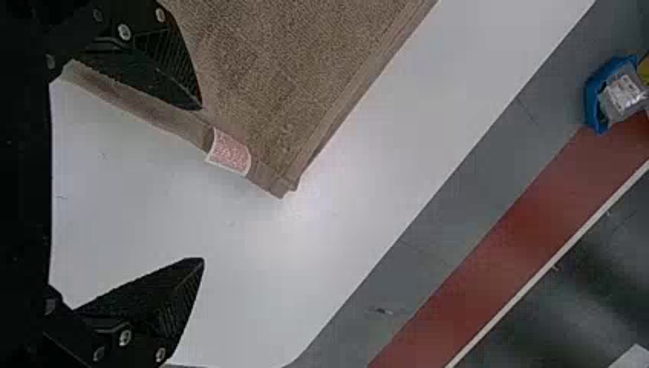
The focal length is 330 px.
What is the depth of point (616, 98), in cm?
152.1
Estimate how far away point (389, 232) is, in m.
0.332
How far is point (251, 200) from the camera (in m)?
0.261
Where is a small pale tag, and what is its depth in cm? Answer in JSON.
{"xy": [230, 154], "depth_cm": 20.2}
